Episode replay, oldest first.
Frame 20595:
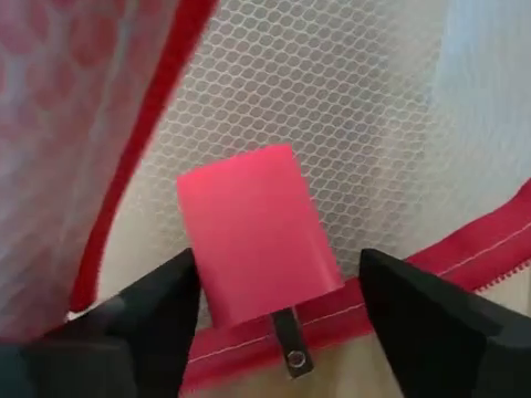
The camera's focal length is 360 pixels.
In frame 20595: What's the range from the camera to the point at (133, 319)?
6.2 cm
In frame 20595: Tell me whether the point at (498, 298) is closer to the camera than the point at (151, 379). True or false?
false
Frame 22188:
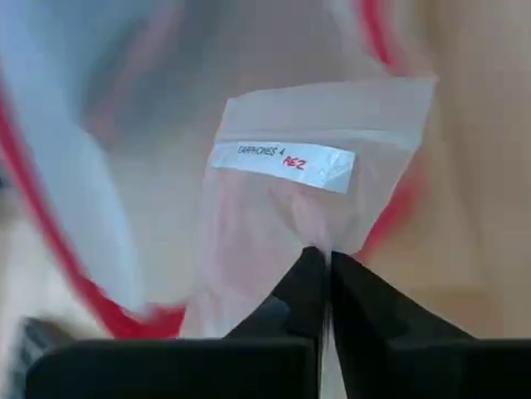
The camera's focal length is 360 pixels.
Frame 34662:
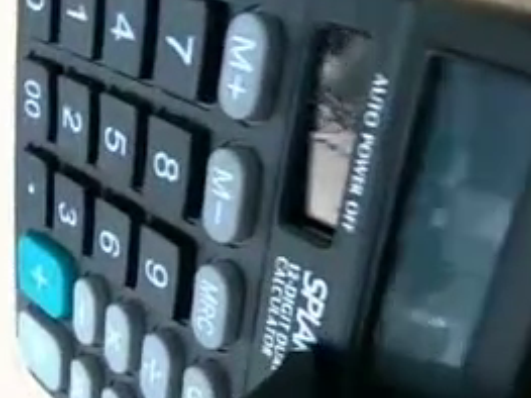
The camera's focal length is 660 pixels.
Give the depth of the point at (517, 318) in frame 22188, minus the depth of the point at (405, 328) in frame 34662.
7.3 cm
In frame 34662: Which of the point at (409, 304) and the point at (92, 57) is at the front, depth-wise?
the point at (409, 304)
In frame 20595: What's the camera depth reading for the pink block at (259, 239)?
8.8 cm
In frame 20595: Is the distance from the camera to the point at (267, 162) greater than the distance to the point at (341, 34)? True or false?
false
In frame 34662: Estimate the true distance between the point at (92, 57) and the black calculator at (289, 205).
5.5 cm
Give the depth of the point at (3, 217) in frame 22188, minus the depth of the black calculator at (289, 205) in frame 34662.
38.8 cm
